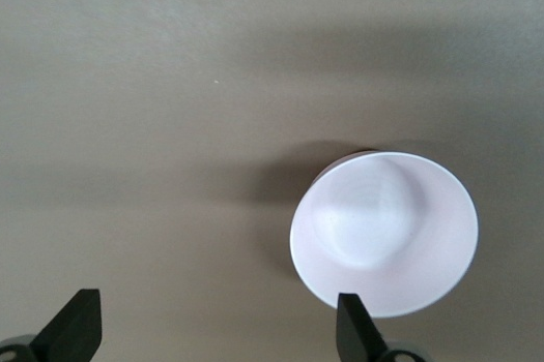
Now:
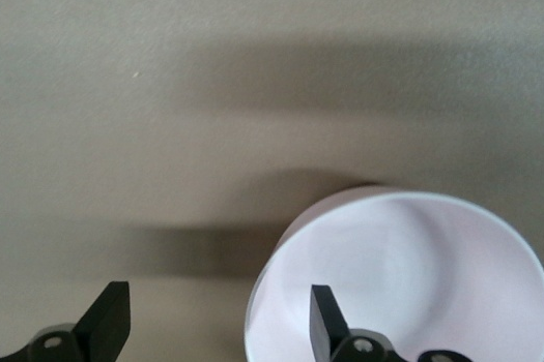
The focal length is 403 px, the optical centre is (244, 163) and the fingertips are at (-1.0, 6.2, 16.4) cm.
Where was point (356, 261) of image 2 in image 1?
[361, 200]
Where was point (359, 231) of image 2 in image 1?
[362, 180]
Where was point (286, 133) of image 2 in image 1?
[316, 101]
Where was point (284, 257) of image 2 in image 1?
[312, 196]
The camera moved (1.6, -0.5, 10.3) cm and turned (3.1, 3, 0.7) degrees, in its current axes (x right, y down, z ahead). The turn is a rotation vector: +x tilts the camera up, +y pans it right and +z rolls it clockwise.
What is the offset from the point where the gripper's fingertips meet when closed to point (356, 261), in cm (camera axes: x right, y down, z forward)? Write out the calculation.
Same point in image 1: (361, 200)
Lens distortion: small
With the camera's turn undone = (361, 200) rotated by (-3.1, -3, -0.7) degrees = (340, 220)
Shift in y = 220 - 261 = -41 px
Pixels from centre = 220 - 163 = 57 px
Depth = (focal length * move down - pixels from centre * move ahead) / shift = (403 * (-0.5) - 57 * 10.3) / (-41) = (-201.5 - 587.1) / (-41) = -788.6 / (-41) = 19.2 cm
Right of the camera = (x - centre x) * depth / focal length = (356 - 244) * 19.2 / 403 = 5.3 cm
Down from the camera = (y - centre y) * depth / focal length = (261 - 163) * 19.2 / 403 = 4.7 cm
Offset = (right, down, depth) - fingertips = (5.3, 4.7, 19.2) - (-1.0, 6.2, 16.4) = (6.3, -1.5, 2.8) cm
If I closed now, would that point be between the fingertips? no
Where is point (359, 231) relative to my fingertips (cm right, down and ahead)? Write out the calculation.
Same point in image 1: (362, 180)
Lens distortion: small
With the camera's turn undone = (362, 180) rotated by (-3.1, -3, -0.7) degrees = (340, 200)
Shift in y = 200 - 231 = -31 px
Pixels from centre = 200 - 163 = 37 px
Depth = (focal length * move down - pixels from centre * move ahead) / shift = (403 * (-0.5) - 37 * 10.3) / (-31) = (-201.5 - 381.1) / (-31) = -582.6 / (-31) = 18.8 cm
Right of the camera = (x - centre x) * depth / focal length = (359 - 244) * 18.8 / 403 = 5.4 cm
Down from the camera = (y - centre y) * depth / focal length = (231 - 163) * 18.8 / 403 = 3.2 cm
Offset = (right, down, depth) - fingertips = (5.4, 3.2, 18.8) - (-1.0, 6.2, 16.4) = (6.4, -3.0, 2.4) cm
If I closed now, would that point be between the fingertips? no
